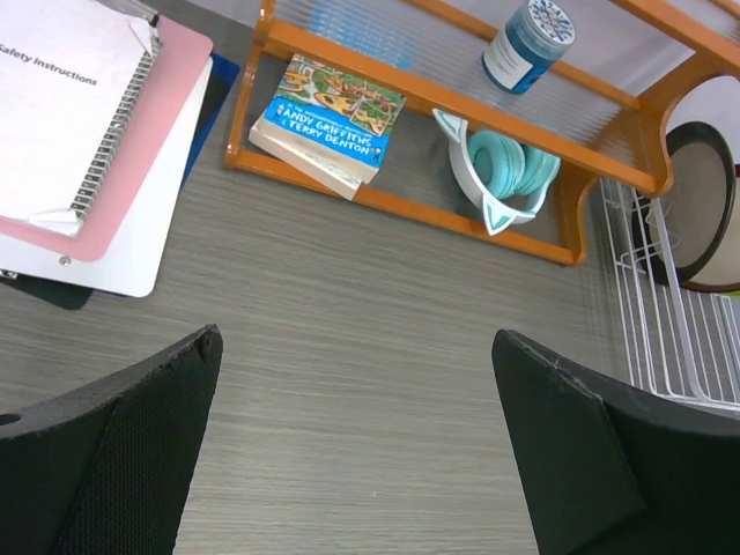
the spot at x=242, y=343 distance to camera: 43.4 cm
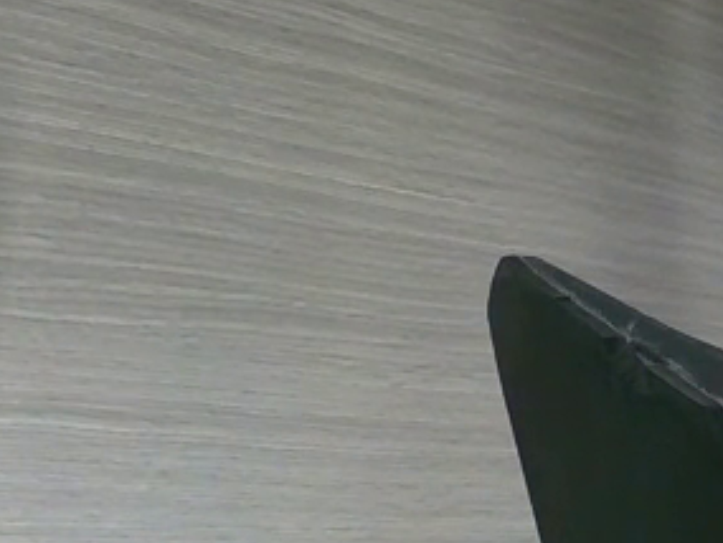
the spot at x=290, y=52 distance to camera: 40.1 cm
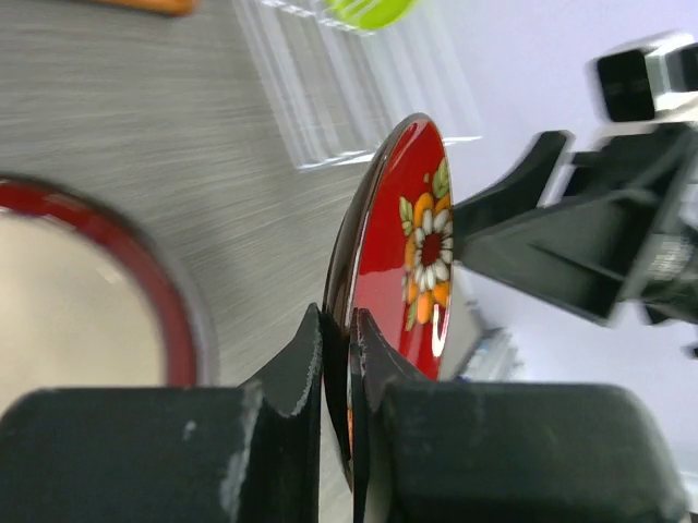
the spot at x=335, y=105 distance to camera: 55.5 cm
